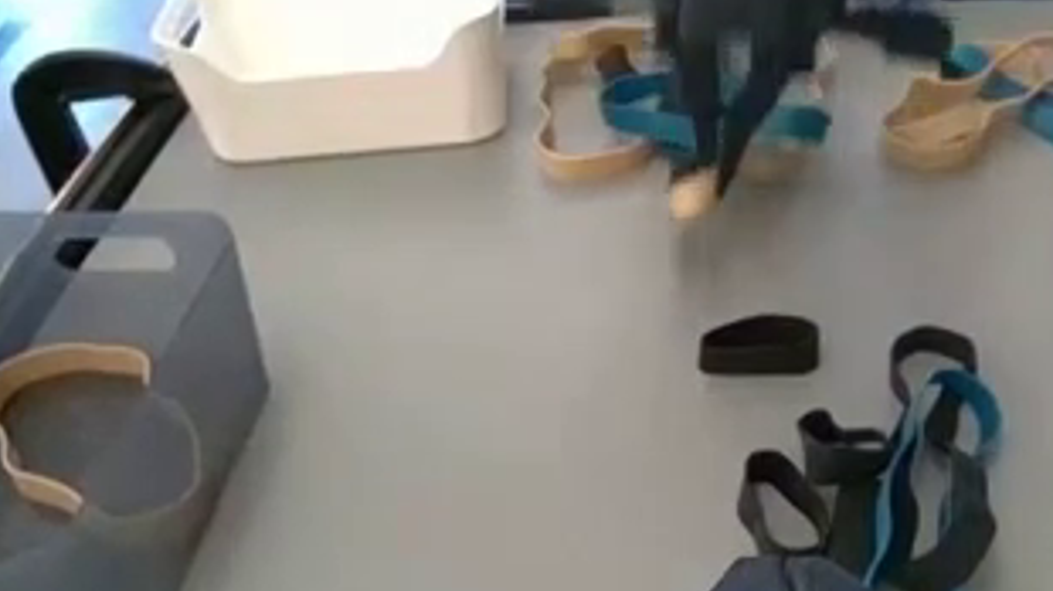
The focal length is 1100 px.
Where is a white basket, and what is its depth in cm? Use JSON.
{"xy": [324, 35], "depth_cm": 73.8}
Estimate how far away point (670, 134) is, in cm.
59.9
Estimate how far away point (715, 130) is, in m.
0.49
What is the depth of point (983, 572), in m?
0.42
